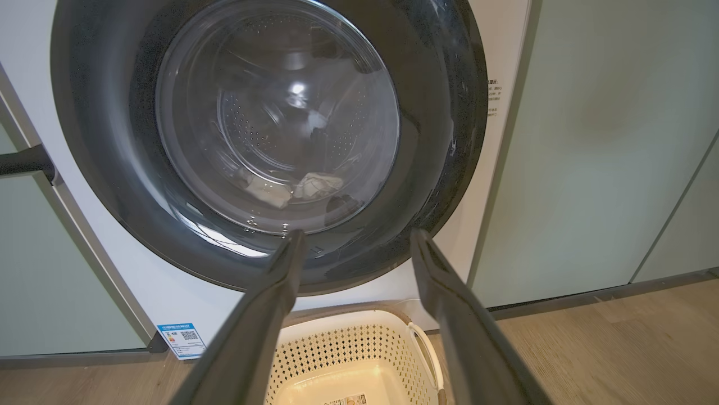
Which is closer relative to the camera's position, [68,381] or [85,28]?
[85,28]

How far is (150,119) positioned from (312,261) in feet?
0.924

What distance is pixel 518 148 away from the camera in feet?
1.315

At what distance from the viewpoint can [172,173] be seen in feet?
1.205

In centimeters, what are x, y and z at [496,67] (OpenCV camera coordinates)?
(17.1, -18.6, 33.7)

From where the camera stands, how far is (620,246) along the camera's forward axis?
0.553 m

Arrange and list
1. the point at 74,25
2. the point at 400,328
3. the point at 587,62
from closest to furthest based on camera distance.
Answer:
1. the point at 74,25
2. the point at 587,62
3. the point at 400,328

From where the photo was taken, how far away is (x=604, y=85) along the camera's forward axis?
366 mm

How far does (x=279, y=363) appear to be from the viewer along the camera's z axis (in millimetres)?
527

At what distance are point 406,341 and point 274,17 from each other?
1.753 feet

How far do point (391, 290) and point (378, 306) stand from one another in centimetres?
3.9

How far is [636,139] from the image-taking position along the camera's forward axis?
16.51 inches

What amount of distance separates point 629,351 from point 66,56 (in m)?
1.072

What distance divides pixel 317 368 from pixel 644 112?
2.400ft

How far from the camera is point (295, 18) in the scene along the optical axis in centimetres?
30.5

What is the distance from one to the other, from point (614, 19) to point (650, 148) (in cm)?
24.1

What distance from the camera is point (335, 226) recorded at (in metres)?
0.419

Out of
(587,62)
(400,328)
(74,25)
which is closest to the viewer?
(74,25)

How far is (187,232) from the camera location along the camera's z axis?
1.274 feet

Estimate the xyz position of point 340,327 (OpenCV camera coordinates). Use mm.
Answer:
(-40, 218, 535)

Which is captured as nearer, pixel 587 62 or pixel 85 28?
pixel 85 28

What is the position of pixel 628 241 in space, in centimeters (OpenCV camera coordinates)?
(56.3, 5.4, 55.0)

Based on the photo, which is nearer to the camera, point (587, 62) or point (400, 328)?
point (587, 62)
